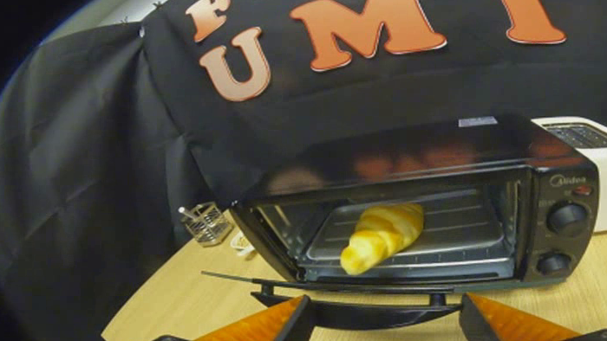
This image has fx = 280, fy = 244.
Between the white pop-up toaster at x=604, y=170 and the point at x=238, y=306, which is at greater depth? Return JSON.
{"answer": "point at x=238, y=306"}
Does the golden croissant at x=381, y=235 lie beyond 50 centimeters of the camera? Return JSON.
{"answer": false}
Can you tell how far the black toaster oven at x=431, y=157 is from the camera? In cm, please. Return JSON.
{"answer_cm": 24.4}
depth check: the point at x=186, y=275 vs the point at x=422, y=237, which is farther
Return JSON.
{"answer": "point at x=186, y=275"}
